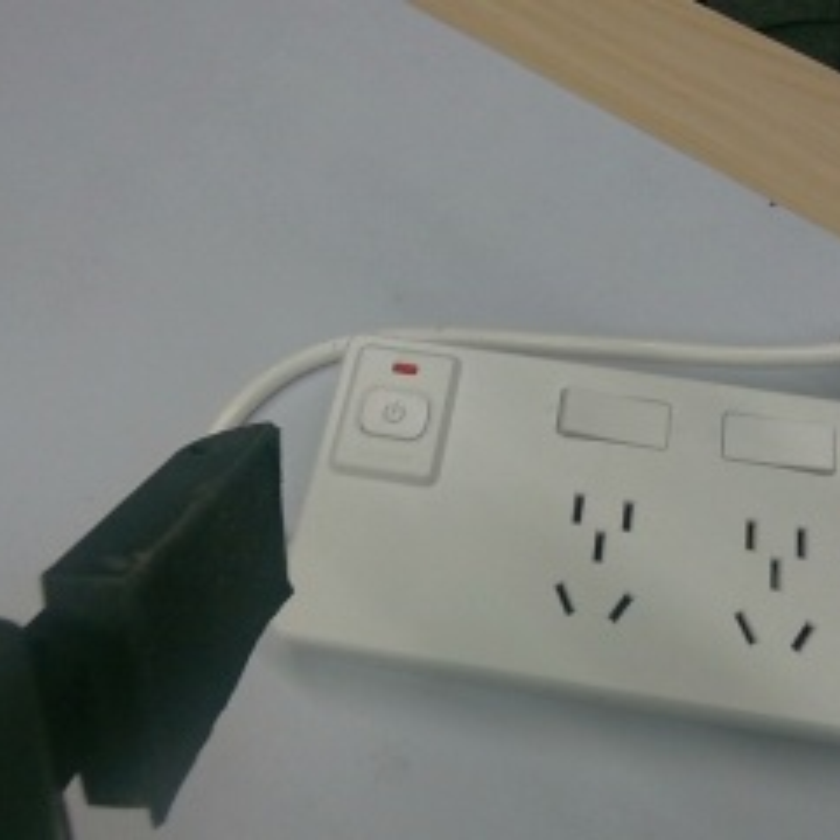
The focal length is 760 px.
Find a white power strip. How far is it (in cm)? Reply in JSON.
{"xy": [575, 533], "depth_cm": 19.1}
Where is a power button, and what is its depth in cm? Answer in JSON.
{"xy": [393, 411], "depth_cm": 20.4}
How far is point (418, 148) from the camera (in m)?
0.278
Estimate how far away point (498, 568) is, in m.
0.188
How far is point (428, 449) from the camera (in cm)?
20.0
